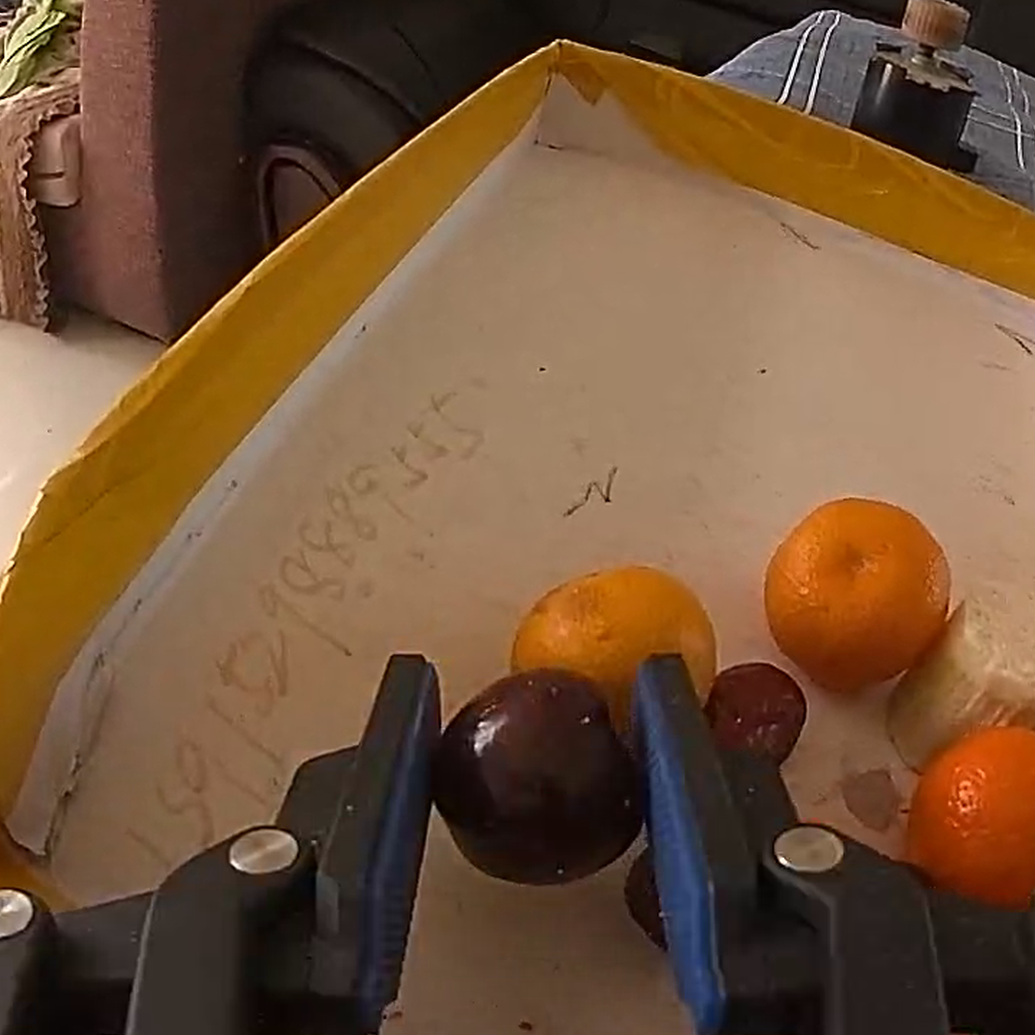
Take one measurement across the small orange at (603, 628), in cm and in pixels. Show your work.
True size ≈ 3.1 cm
Opposite edges: (539, 598), (711, 678)
Apparent size = √((711 - 539)² + (678 - 598)²) = 190 px
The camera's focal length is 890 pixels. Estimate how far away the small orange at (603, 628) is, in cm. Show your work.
Depth = focal length × true size / apparent size = 890 × 3.1 / 190 = 14.5 cm
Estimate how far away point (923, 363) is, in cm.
27.1
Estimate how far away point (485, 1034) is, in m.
0.112
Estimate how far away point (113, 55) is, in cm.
107.7
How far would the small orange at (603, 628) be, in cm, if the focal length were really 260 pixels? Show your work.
Depth = focal length × true size / apparent size = 260 × 3.1 / 190 = 4.2 cm
